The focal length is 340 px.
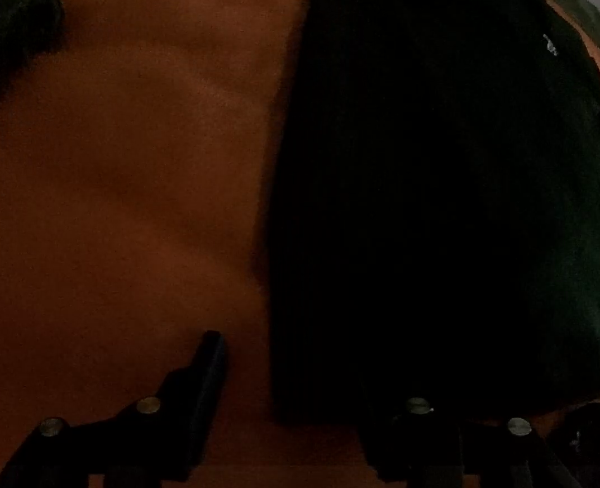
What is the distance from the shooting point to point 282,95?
0.450 feet

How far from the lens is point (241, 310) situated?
0.376 ft

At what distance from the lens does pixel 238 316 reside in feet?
0.373

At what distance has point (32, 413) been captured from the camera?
8.1 cm

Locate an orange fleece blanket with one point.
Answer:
(153,162)

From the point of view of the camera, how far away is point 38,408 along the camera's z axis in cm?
8.2
